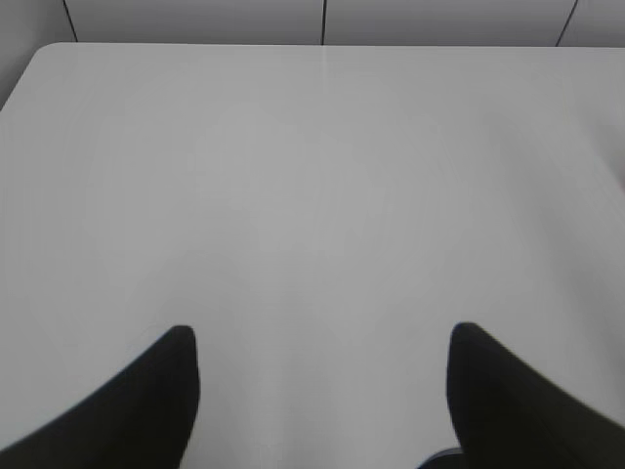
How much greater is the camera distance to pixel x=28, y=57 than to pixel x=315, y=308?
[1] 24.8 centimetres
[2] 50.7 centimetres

[1]

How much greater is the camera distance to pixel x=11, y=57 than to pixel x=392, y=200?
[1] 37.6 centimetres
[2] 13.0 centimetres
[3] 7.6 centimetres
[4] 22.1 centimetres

[2]

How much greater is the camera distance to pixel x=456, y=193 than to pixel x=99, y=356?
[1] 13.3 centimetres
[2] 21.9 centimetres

[1]

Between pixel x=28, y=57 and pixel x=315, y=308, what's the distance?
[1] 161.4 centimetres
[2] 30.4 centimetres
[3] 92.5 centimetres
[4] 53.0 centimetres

[4]

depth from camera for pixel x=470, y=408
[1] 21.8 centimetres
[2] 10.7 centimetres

[2]

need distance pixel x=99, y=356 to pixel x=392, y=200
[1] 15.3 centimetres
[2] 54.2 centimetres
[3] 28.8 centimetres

[3]

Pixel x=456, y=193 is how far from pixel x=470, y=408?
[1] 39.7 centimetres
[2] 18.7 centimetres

[1]

